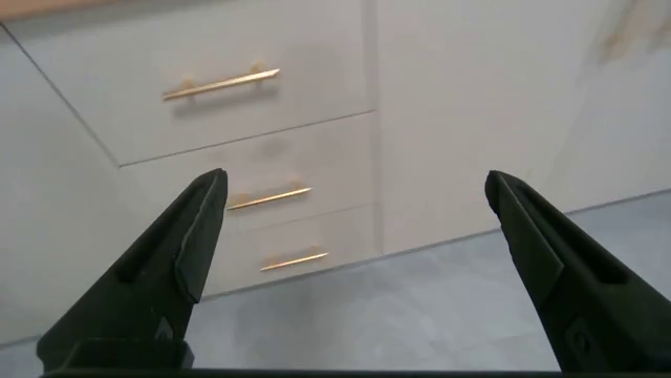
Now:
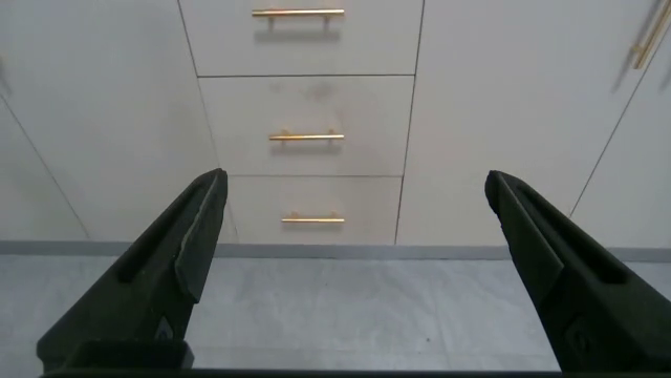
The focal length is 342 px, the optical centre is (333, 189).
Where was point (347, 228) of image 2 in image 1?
[330, 256]
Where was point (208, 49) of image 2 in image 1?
[122, 139]
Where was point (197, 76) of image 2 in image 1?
[118, 165]
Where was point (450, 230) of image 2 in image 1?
[432, 231]
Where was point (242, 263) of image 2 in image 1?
[230, 304]
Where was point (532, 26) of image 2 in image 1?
[493, 35]
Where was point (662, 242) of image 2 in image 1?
[627, 188]
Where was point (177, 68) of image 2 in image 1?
[92, 165]
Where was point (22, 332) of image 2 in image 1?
out of view
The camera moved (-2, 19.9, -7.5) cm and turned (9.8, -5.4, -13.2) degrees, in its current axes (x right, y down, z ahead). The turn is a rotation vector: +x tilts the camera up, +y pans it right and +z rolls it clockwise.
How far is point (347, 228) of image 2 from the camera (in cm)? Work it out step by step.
Match in image 1: (330, 256)
Lens distortion: small
Corrected for the turn = (330, 256) rotated by (-9.8, 5.4, 13.2) degrees = (340, 320)
Disparity in y = 320 - 228 = 92 px
Pixels from centre = 320 - 189 = 131 px
Depth = (focal length * move down - pixels from centre * move ahead) / disparity = (342 * 19.9 - 131 * (-7.5)) / 92 = (6805.8 - (-982.5)) / 92 = 7788.3 / 92 = 84.7 cm
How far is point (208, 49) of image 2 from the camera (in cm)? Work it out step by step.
Match in image 1: (122, 139)
Lens distortion: small
Corrected for the turn = (122, 139) rotated by (-9.8, 5.4, 13.2) degrees = (177, 158)
Disparity in y = 158 - 49 = 109 px
Pixels from centre = 158 - 189 = -31 px
Depth = (focal length * move down - pixels from centre * move ahead) / disparity = (342 * 19.9 - (-31) * (-7.5)) / 109 = (6805.8 - 232.5) / 109 = 6573.3 / 109 = 60.3 cm
